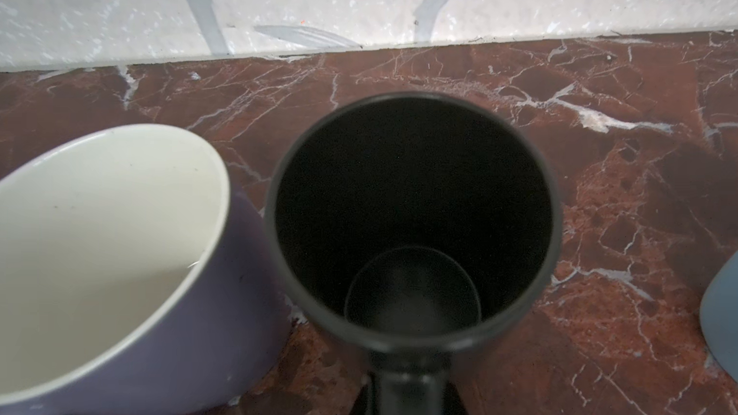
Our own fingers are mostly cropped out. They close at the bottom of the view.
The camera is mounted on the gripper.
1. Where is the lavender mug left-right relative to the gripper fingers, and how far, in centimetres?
left by 12.2 centimeters
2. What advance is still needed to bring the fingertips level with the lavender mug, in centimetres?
about 2.1 centimeters
